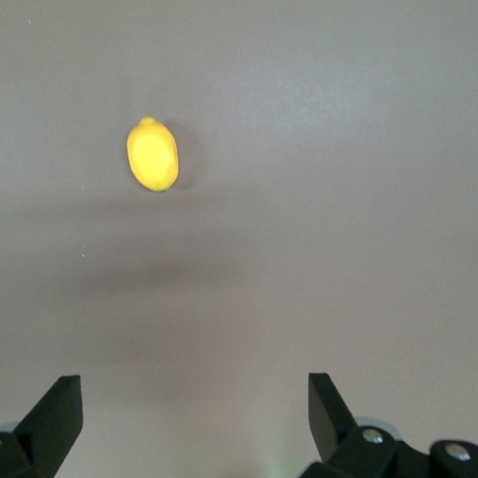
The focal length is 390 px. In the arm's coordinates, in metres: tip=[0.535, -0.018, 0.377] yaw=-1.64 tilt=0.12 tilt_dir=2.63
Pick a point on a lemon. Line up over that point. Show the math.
Lemon: at (152, 153)
Going straight down, the gripper lands at: (224, 221)
Error right in the picture: about -0.083 m
Error up in the picture: about 0.093 m
Picture right, in the arm's axes = (cos(yaw), sin(yaw)) = (cos(-1.64), sin(-1.64)) = (-0.069, -0.998)
Picture up, in the arm's axes = (-sin(yaw), cos(yaw)) = (0.998, -0.069)
Move = error right * picture right + error up * picture up = -0.083 * (-0.069, -0.998) + 0.093 * (0.998, -0.069) = (0.099, 0.076) m
Goal = tip + move = (0.535, -0.018) + (0.099, 0.076) = (0.634, 0.058) m
Length of the move = sqrt(0.099^2 + 0.076^2) = 0.125 m
Lined up to begin with (within 0.02 m)? 0.125 >= 0.02, so no
